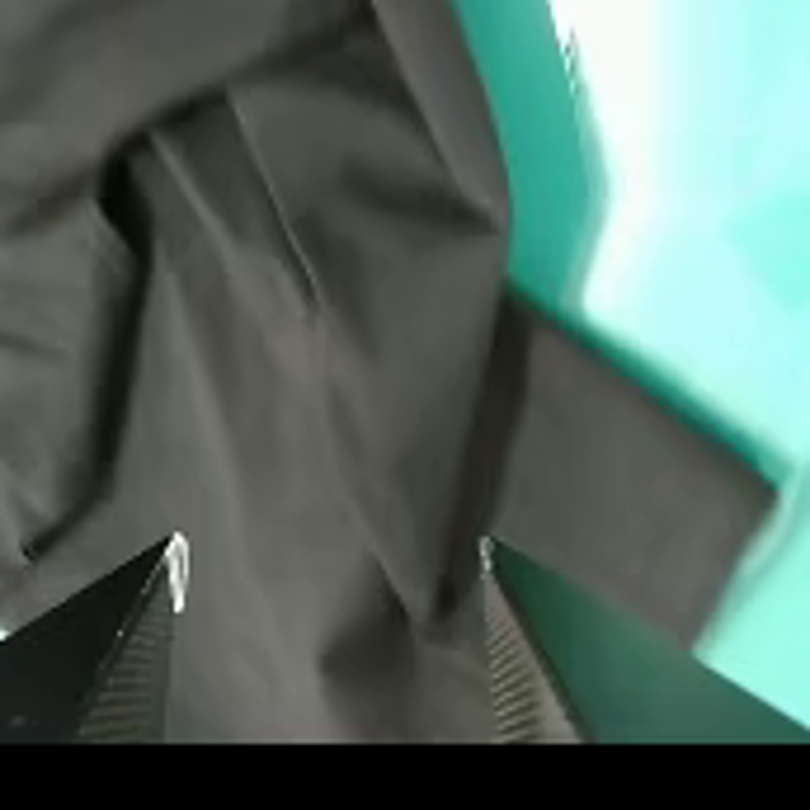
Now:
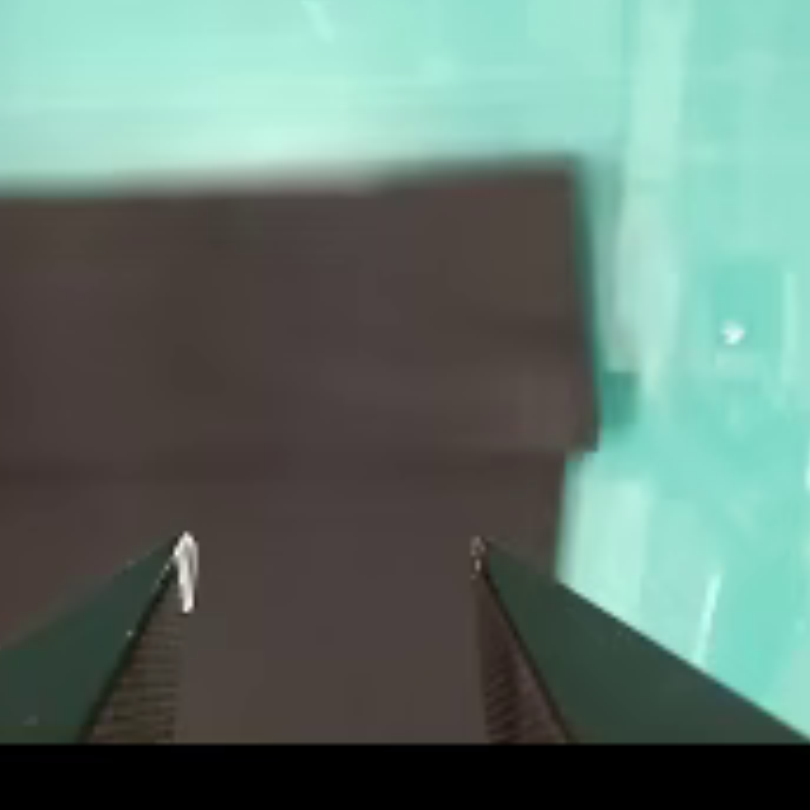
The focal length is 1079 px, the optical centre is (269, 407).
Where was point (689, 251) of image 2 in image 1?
out of view
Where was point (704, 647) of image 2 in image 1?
out of view
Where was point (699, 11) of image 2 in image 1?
out of view
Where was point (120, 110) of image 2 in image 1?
out of view
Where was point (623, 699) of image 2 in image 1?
on the gripper
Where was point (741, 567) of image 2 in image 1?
out of view
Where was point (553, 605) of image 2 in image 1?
on the gripper
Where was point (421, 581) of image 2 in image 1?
out of view
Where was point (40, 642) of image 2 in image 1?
on the gripper
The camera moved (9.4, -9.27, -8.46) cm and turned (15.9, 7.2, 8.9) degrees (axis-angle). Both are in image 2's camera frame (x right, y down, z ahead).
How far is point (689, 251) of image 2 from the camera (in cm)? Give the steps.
In image 1: out of view, so can't triangulate
Depth by eye ≈ 34.0 cm
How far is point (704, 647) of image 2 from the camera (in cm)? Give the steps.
In image 1: out of view, so can't triangulate
Depth by eye ≈ 35.0 cm
